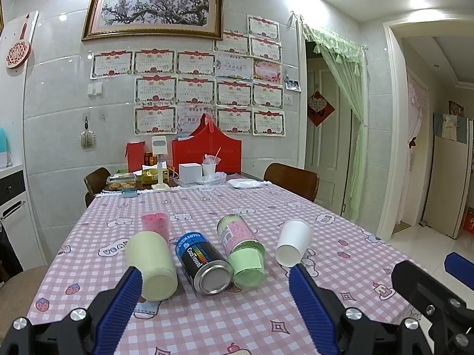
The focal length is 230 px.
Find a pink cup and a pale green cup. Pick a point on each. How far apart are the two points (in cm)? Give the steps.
Pink cup: at (155, 223), depth ≈ 45.5 cm
Pale green cup: at (151, 264), depth ≈ 30.0 cm
Gap across the image ≈ 6.0 cm
Depth gap = 45.5 - 30.0 = 15.5 cm
Straight-line distance = √(gap across the image² + depth gap²) = √(6.0² + 15.5²) = 16.6 cm
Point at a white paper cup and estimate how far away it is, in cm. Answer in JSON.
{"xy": [293, 241], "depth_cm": 40.0}
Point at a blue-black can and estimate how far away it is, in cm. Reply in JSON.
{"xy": [205, 261], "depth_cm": 32.0}
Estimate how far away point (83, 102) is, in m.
1.13
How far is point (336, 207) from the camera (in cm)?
234.9
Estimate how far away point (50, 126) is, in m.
1.10
